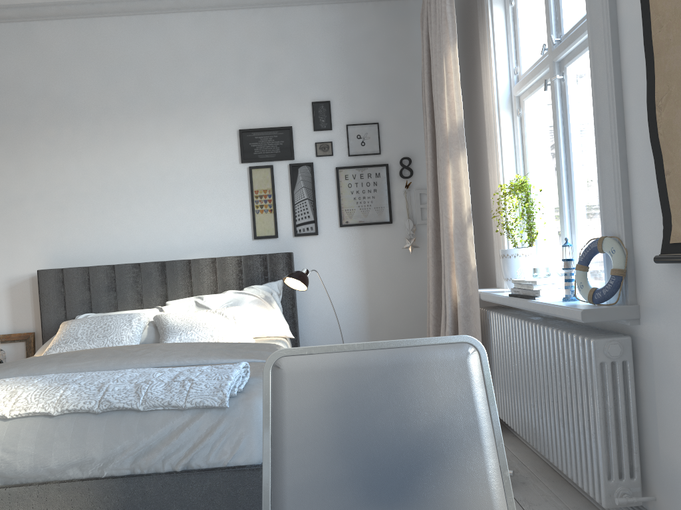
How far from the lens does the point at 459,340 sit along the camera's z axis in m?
1.12

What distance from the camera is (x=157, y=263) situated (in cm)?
389

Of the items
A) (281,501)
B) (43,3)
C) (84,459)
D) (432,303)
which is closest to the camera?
(281,501)

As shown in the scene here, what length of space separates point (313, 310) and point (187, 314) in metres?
0.98

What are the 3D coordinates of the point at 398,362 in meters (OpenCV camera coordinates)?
(0.11, 0.18, 1.10)

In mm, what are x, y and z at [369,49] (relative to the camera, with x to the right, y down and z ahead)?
(201, -1505, 4095)

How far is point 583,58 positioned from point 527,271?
96cm

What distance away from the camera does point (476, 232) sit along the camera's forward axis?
147 inches

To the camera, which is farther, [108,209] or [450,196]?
[108,209]

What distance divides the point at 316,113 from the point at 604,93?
2.42 m

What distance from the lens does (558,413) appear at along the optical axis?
222 cm

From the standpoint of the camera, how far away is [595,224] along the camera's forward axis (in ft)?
7.80

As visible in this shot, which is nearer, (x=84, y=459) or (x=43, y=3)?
(x=84, y=459)

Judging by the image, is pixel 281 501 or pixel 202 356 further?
pixel 202 356

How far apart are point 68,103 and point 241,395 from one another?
9.78 feet

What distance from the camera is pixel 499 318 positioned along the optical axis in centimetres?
287

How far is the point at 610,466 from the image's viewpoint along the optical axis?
6.19 ft

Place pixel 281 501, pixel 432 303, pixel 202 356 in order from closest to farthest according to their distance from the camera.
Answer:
pixel 281 501, pixel 202 356, pixel 432 303

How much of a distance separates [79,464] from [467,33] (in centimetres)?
312

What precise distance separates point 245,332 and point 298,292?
31.8 inches

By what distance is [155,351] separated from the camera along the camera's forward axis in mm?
2724

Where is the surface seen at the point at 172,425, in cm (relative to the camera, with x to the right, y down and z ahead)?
(-54, 51, 188)

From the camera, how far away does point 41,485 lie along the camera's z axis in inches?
73.5
